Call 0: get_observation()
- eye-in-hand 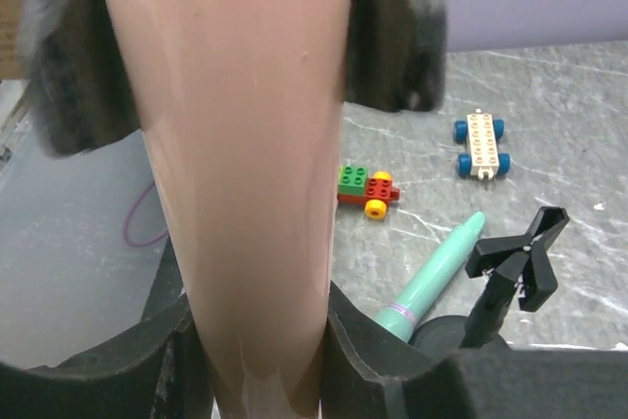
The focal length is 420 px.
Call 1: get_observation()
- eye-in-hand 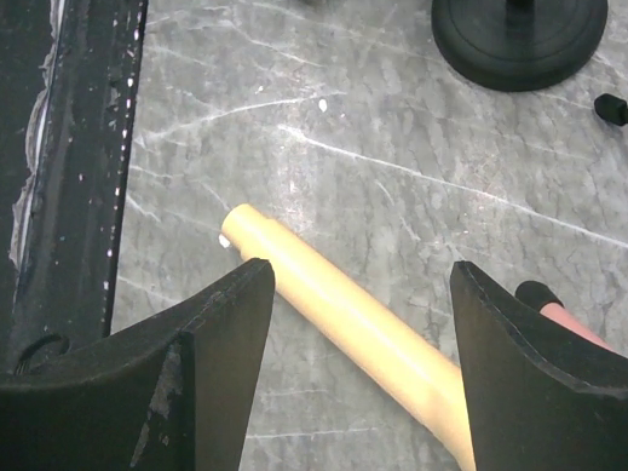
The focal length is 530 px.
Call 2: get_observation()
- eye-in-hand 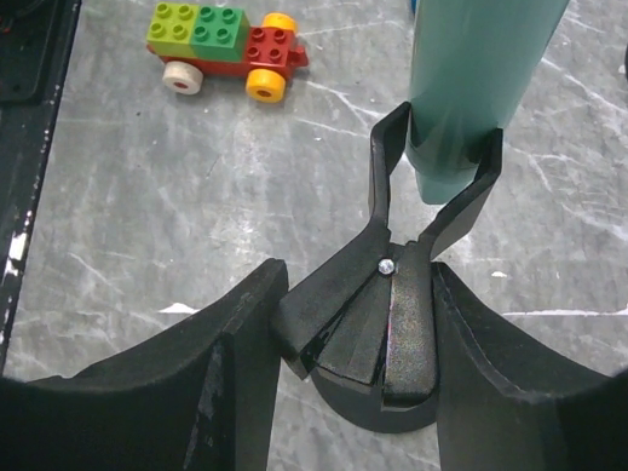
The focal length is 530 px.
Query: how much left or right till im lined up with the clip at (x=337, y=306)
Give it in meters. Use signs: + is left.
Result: 0.004
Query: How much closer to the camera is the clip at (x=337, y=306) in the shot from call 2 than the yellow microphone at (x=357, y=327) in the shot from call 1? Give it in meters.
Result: 0.152
